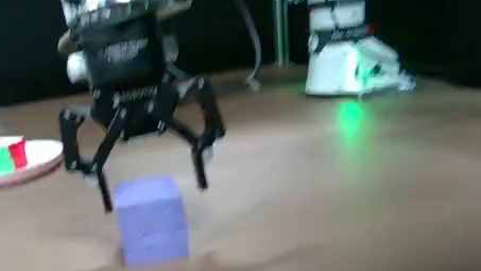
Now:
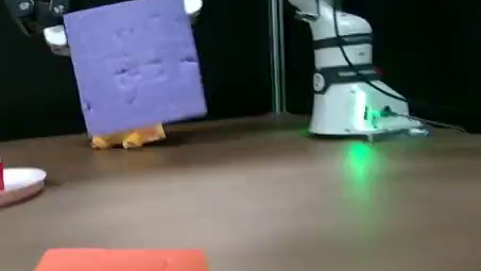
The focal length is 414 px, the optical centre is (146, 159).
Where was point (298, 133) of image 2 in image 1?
[296, 90]
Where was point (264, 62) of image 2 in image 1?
[267, 12]
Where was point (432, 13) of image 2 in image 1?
out of view
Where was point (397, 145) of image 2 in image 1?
[386, 102]
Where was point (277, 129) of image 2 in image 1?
[277, 84]
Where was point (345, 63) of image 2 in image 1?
[338, 24]
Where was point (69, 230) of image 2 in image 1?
[87, 202]
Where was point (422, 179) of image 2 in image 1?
[392, 143]
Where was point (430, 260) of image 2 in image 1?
[370, 225]
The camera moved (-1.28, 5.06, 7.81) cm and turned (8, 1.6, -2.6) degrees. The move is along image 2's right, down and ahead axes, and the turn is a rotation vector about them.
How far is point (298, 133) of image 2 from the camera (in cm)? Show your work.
Match in image 1: (296, 90)
Lens distortion: small
Without the rotation = (296, 90) rotated by (-8, -1.6, 2.6) degrees = (283, 155)
Parallax in y = 155 − 133 = 22 px
Pixels from centre = 155 − 159 = -4 px
Depth = (focal length × move down − pixels from centre × move ahead) ÷ parallax = (414 × 5.06 − (-4) × 7.81) ÷ 22 = (2094.84 − (-31.24)) ÷ 22 = 2126.08 ÷ 22 = 96.6 cm
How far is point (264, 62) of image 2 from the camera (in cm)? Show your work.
Match in image 1: (267, 12)
Lens distortion: small
Without the rotation = (267, 12) rotated by (-8, -1.6, 2.6) degrees = (255, 80)
Parallax in y = 80 − 62 = 18 px
Pixels from centre = 80 − 159 = -79 px
Depth = (focal length × move down − pixels from centre × move ahead) ÷ parallax = (414 × 5.06 − (-79) × 7.81) ÷ 18 = (2094.84 − (-616.99)) ÷ 18 = 2711.83 ÷ 18 = 150.7 cm
